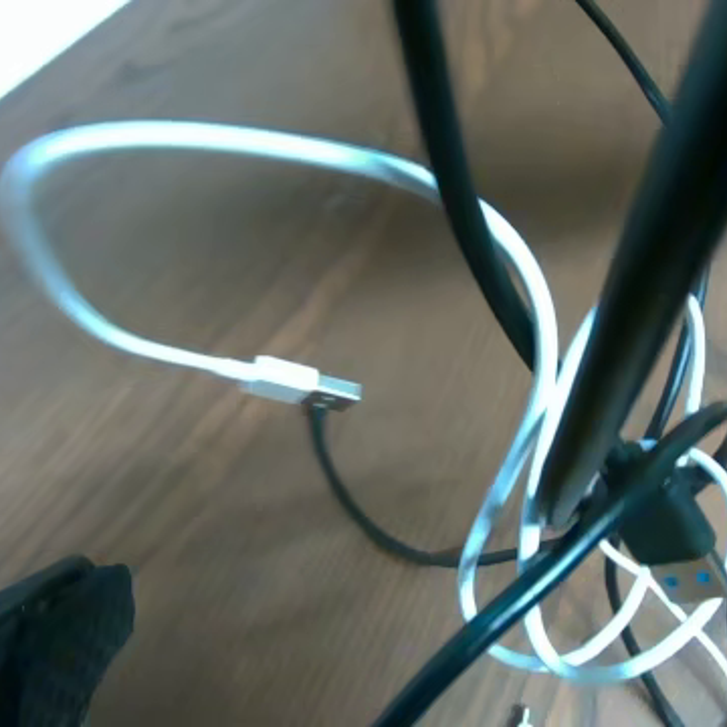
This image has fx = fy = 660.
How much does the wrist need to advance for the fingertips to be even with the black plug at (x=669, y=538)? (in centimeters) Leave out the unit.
6.3
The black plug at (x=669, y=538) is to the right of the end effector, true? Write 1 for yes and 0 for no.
1
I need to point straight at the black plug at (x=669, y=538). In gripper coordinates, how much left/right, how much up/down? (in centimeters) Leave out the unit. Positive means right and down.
6.2, 4.4
